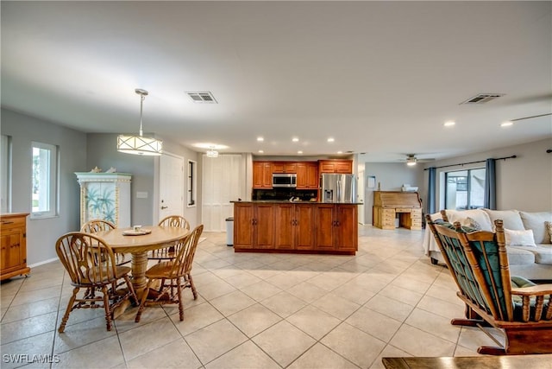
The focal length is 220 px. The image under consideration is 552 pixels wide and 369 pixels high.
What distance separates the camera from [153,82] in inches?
89.5

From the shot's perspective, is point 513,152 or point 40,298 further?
point 513,152

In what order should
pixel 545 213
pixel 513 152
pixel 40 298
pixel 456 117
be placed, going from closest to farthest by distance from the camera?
pixel 40 298, pixel 456 117, pixel 545 213, pixel 513 152

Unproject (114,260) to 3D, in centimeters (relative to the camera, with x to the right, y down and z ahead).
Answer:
(-149, 70, 200)

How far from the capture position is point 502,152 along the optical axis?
5.45m

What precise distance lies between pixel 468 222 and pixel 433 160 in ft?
16.8

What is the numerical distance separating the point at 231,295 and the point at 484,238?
2.53 m

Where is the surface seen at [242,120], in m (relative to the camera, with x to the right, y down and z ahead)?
(-0.54, -1.04, 3.54)

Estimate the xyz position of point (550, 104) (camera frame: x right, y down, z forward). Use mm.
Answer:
(3463, -1000, 2744)

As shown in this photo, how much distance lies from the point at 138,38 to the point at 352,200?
612 centimetres

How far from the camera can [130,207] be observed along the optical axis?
4375 mm

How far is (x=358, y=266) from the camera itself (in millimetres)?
3793

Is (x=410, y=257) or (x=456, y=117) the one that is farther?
(x=410, y=257)

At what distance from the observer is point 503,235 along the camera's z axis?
58.7 inches

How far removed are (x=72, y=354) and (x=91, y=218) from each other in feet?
9.81

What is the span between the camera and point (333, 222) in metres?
4.42

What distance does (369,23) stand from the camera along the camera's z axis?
1.43 meters

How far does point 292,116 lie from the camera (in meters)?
3.31

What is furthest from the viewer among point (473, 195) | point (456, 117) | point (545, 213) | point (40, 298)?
point (473, 195)

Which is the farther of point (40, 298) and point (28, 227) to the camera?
point (28, 227)

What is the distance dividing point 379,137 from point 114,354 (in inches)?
200

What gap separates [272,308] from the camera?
242 centimetres

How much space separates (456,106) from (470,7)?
1.97 metres
